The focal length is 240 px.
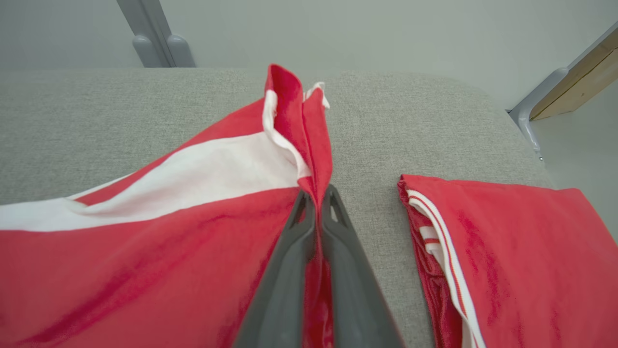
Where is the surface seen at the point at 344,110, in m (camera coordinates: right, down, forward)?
(0.036, -0.063, 0.241)

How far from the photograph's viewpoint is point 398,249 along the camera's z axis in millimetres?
171

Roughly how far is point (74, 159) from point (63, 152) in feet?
0.044

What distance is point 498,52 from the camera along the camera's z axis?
550 mm

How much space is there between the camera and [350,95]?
25.7 centimetres

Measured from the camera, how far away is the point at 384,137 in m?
0.227

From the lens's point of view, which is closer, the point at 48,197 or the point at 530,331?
the point at 530,331

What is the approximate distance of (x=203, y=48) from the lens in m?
0.497

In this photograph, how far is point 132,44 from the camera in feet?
1.547

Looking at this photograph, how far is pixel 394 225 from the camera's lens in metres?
0.180

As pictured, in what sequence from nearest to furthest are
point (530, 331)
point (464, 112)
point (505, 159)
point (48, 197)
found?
point (530, 331) → point (48, 197) → point (505, 159) → point (464, 112)

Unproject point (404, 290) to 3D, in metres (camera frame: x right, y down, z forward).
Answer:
(0.064, 0.078, 0.158)

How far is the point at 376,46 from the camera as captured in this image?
1.705 ft

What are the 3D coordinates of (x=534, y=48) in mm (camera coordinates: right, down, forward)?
(542, -298, 543)

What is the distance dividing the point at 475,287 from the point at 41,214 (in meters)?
0.267

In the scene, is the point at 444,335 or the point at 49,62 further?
the point at 49,62

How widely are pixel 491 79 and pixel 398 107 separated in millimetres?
561

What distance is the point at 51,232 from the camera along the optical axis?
0.421ft

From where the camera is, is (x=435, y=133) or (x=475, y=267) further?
(x=435, y=133)

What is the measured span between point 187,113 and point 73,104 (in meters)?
0.105

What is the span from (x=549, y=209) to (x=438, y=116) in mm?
129

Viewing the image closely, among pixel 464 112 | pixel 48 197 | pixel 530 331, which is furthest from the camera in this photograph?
pixel 464 112

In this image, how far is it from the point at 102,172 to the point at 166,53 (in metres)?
0.437
